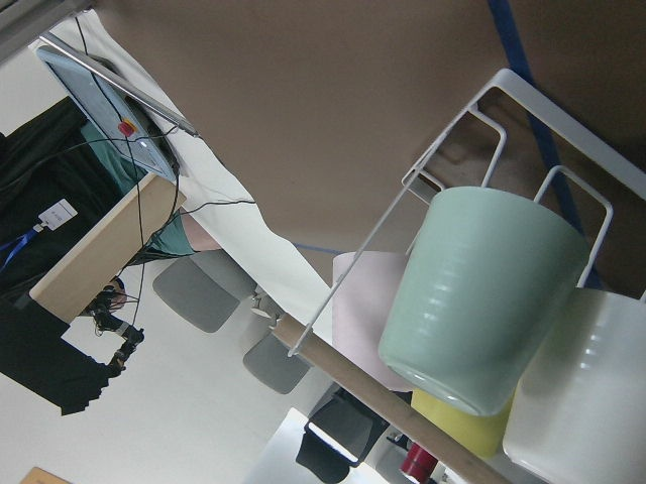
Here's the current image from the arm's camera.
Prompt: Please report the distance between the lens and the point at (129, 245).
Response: I'd estimate 44.2 inches.

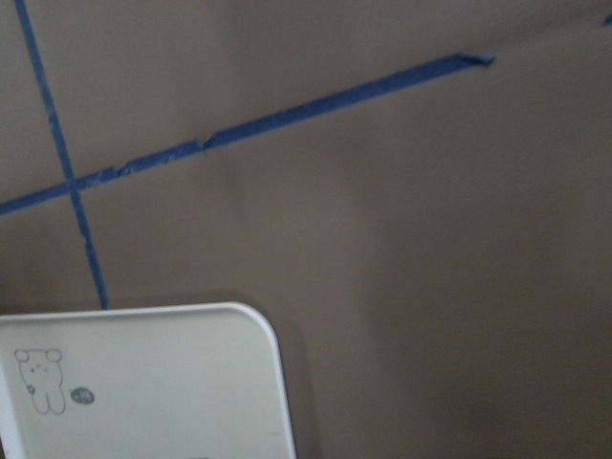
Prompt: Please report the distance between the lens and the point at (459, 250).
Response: I'd estimate 10.6 inches.

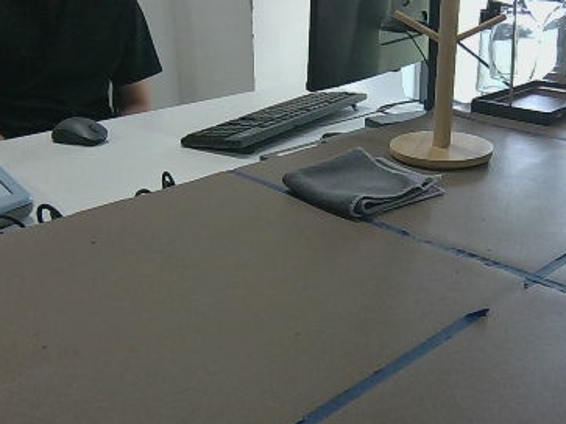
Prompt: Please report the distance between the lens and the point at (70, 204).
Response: I'd estimate 41.0 inches.

